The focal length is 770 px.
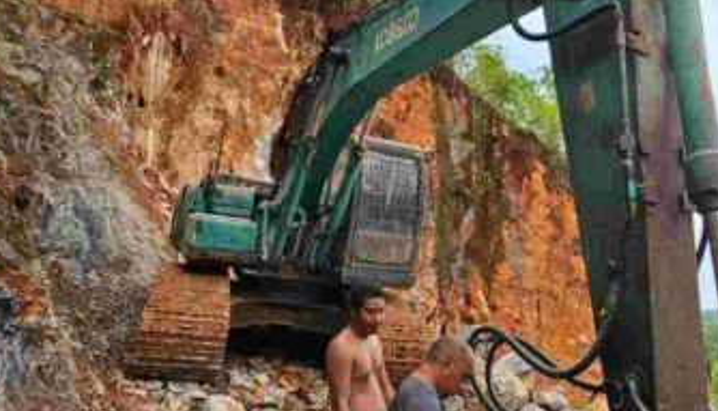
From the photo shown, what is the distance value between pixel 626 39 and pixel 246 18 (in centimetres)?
894

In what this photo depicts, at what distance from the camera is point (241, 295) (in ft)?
20.6

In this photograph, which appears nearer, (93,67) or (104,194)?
(104,194)

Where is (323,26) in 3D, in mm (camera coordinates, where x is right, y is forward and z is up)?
(-498, 12119, 2727)

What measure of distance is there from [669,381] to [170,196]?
25.4 ft

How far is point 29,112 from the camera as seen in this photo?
6.67 metres

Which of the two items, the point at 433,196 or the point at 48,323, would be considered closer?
the point at 48,323

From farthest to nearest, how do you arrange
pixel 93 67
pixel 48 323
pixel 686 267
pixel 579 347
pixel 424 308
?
pixel 579 347 → pixel 424 308 → pixel 93 67 → pixel 48 323 → pixel 686 267

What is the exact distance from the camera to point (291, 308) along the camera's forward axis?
251 inches

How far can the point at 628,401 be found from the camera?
2380 millimetres

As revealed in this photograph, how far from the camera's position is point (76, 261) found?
6.39 m

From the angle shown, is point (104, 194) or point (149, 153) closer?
point (104, 194)

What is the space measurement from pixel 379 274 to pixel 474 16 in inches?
114

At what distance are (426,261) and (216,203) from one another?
21.4 feet

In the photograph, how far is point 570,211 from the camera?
15306mm

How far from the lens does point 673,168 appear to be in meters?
2.58

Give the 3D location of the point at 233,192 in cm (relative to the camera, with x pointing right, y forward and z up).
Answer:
(-101, 657, 10)

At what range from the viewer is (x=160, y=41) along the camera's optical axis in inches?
391

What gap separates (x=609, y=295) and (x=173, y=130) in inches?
322

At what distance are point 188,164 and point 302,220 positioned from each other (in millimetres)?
4037

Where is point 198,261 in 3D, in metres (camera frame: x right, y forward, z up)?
(-1.24, 6.28, -0.45)

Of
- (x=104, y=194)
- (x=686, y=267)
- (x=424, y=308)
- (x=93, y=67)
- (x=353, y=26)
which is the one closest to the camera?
(x=686, y=267)

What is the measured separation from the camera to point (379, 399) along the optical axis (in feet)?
11.0
